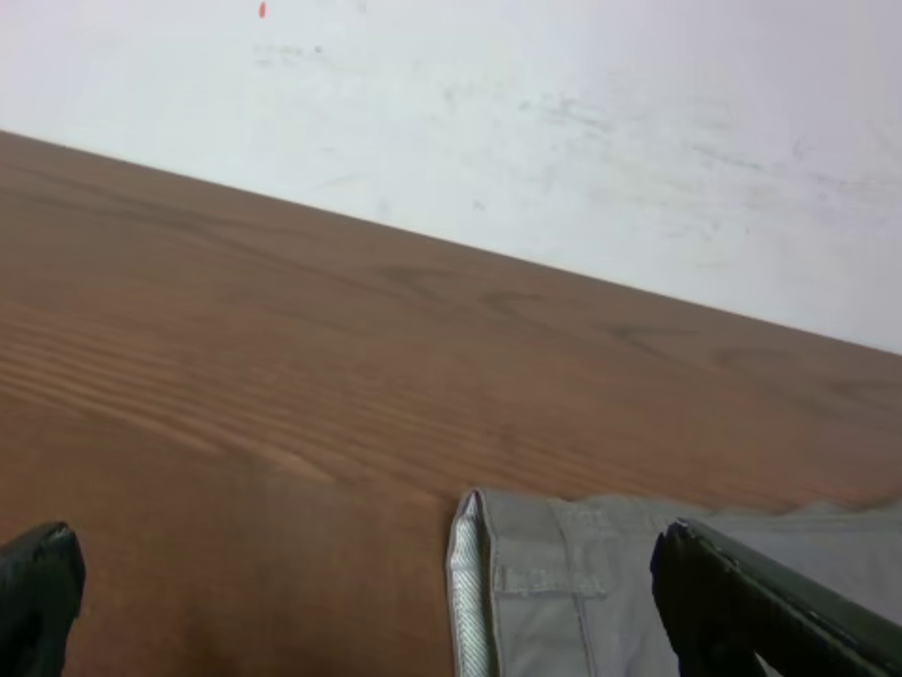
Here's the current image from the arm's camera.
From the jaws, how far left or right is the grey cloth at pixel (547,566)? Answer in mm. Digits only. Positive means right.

85

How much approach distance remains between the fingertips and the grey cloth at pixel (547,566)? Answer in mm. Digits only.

143

